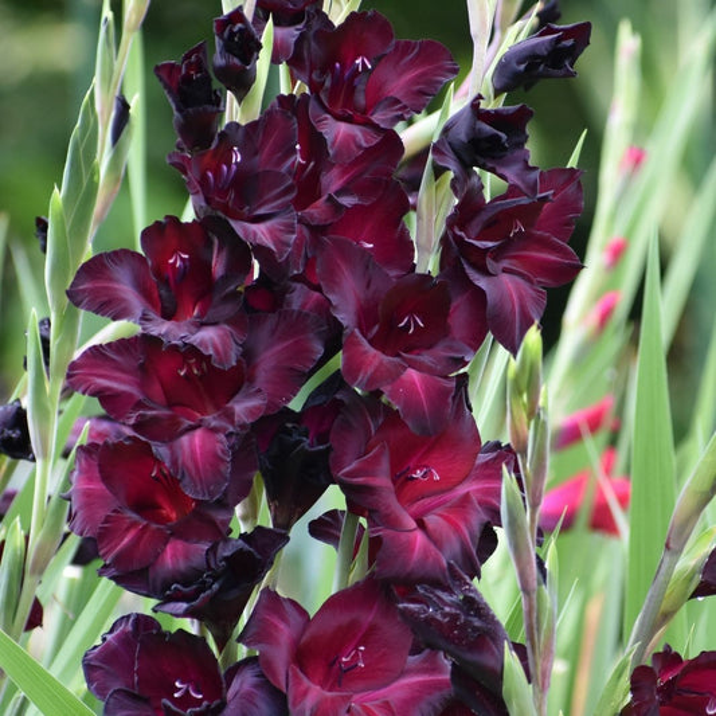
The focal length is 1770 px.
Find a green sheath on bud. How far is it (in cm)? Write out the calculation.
Location: (517, 532)
Edges: (505, 468), (529, 593)
Span in pixels = sqrt((529 - 505)^2 + (593 - 468)^2) = 127 px
Real span: about 4.7 cm
Depth = focal length * real span / span in pixels = 1770 * 4.7 / 127 = 65.5 cm
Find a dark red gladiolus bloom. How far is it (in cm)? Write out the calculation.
Location: (202, 394)
Edges: (73, 388), (315, 362)
Span in pixels = sqrt((315 - 73)^2 + (388 - 362)^2) = 243 px
Real span: about 9.5 cm
Depth = focal length * real span / span in pixels = 1770 * 9.5 / 243 = 69.2 cm
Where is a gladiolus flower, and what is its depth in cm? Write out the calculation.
Location: (344, 654)
Edges: (245, 628), (449, 684)
Span in pixels = sqrt((449 - 245)^2 + (684 - 628)^2) = 212 px
Real span: about 8.2 cm
Depth = focal length * real span / span in pixels = 1770 * 8.2 / 212 = 68.5 cm
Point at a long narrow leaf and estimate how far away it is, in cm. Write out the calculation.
Location: (648, 449)
Edges: (628, 630), (656, 239)
Span in pixels = sqrt((656 - 628)^2 + (630 - 239)^2) = 392 px
Real span: about 20.9 cm
Depth = focal length * real span / span in pixels = 1770 * 20.9 / 392 = 94.4 cm
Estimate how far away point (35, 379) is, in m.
0.77
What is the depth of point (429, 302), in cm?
69.8
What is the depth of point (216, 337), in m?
0.68
